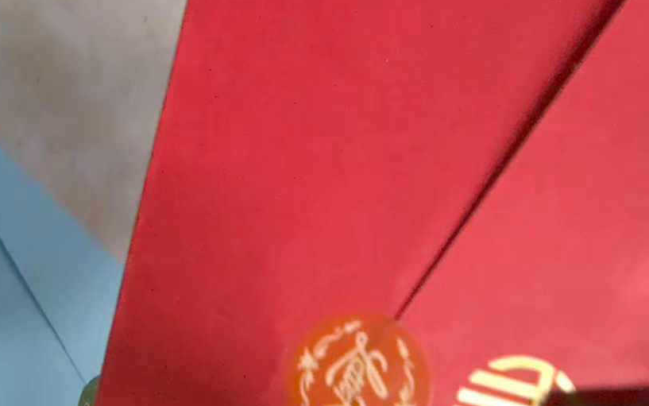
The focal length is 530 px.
<question>distance from camera to the orange round sticker @ x=358, y=388? [centimetres] A rough figure will do.</question>
<answer>About 12 cm</answer>
<question>What's nearer the camera in this picture, point x=241, y=248 or point x=40, y=335?</question>
<answer>Point x=241, y=248</answer>
<question>How far into the scene is point x=317, y=60, counting from the camera? [centimetres] A rough figure will do.</question>
<answer>About 11 cm</answer>
